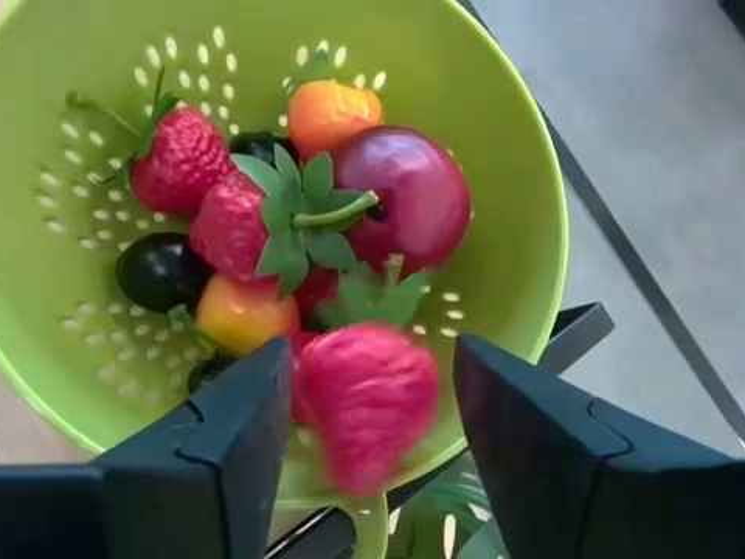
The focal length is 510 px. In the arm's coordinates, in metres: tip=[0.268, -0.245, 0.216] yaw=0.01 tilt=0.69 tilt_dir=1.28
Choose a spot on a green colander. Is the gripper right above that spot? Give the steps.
Green colander: at (13, 288)
Spot straight below the gripper: (380, 364)
Offset right in the picture ≈ -0.081 m
Offset up in the picture ≈ 0.017 m
Picture right, in the arm's axes = (cos(yaw), sin(yaw)) = (cos(0.01), sin(0.01)) = (1.000, 0.010)
Picture up, in the arm's axes = (-sin(yaw), cos(yaw)) = (-0.010, 1.000)
Move = offset right * picture right + offset up * picture up = -0.081 * (1.000, 0.010) + 0.017 * (-0.010, 1.000) = (-0.081, 0.016) m
Target = tip + move = (0.268, -0.245) + (-0.081, 0.016) = (0.187, -0.229) m
Length of the move = sqrt((-0.081)^2 + 0.016^2) = 0.083 m
Lined up (within 0.02 m)? 0.083 >= 0.02, so no
